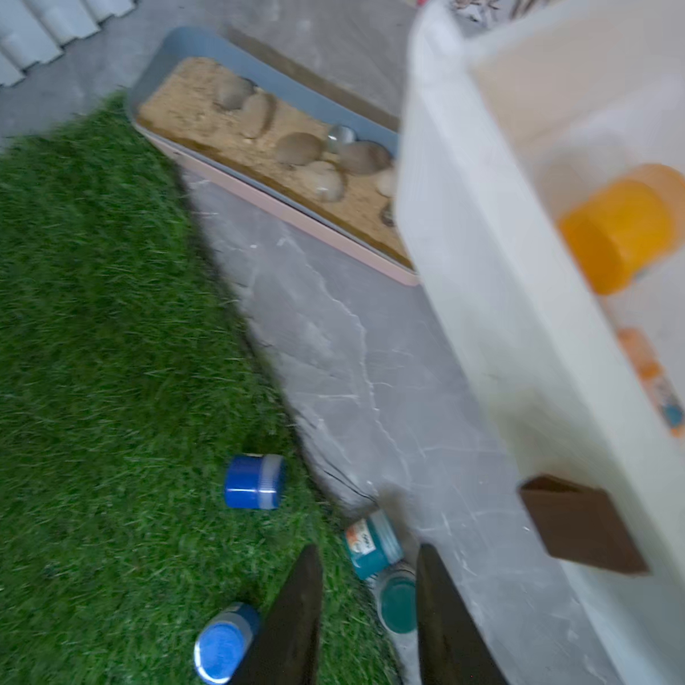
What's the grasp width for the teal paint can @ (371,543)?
approximately 1.4 inches
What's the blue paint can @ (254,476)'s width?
approximately 1.5 inches
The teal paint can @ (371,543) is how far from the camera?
approximately 10.8 inches
